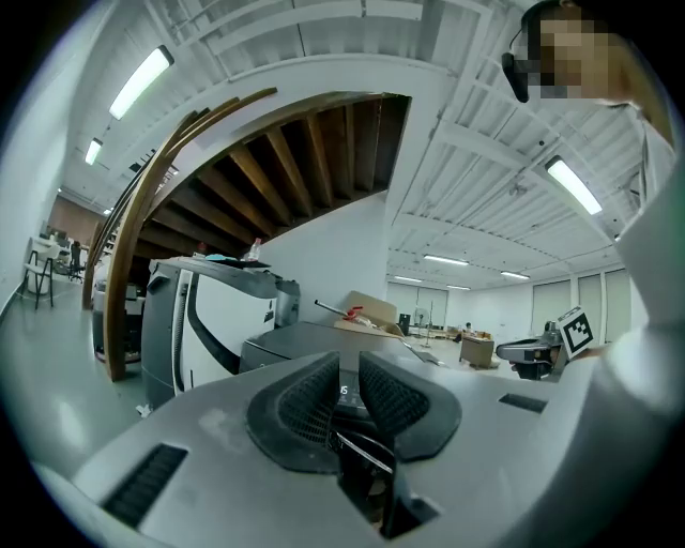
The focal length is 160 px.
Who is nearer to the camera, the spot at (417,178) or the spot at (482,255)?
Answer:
the spot at (417,178)
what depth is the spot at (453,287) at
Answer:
481 centimeters
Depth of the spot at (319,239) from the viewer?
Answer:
190 centimeters
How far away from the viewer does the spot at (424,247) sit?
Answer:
364 centimeters
